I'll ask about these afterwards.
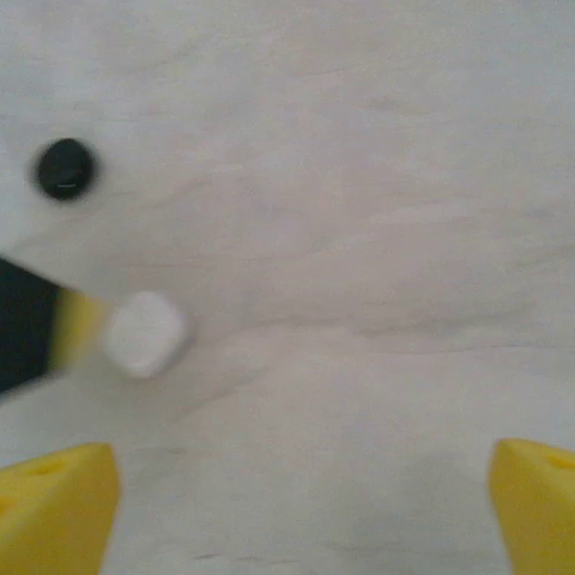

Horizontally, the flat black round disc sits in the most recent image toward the left.
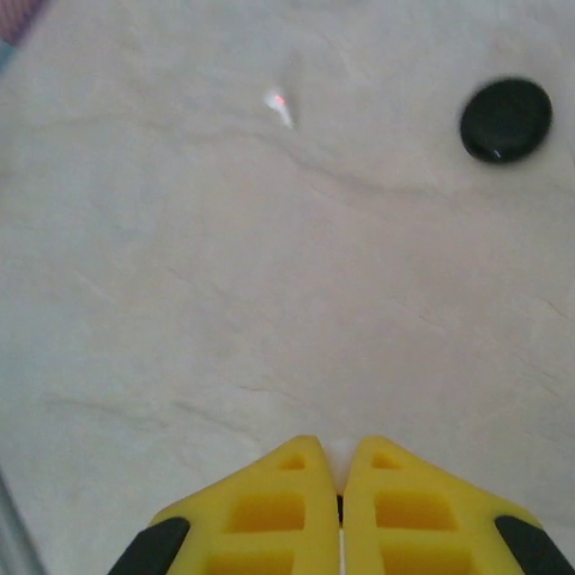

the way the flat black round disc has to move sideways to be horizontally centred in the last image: left.
